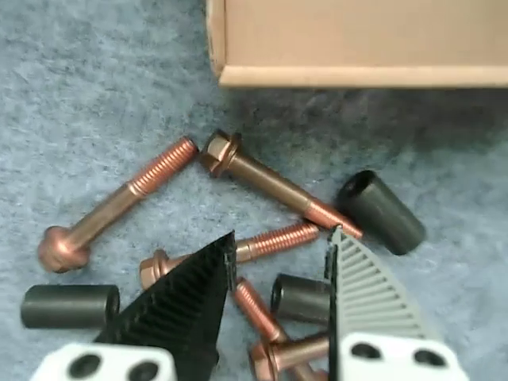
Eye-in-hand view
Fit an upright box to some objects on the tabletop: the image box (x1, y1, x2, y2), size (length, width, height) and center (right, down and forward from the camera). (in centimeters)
black cylindrical sleeve: [338, 170, 426, 256], [3.6, 1.8, 1.5], [5.0, 0.9, 14.6] cm
black cylindrical sleeve: [21, 285, 120, 329], [3.6, 1.6, 1.5], [-7.6, 4.7, 15.1] cm
black cylindrical sleeve: [271, 274, 330, 325], [2.4, 1.6, 1.5], [2.0, 4.4, 15.4] cm

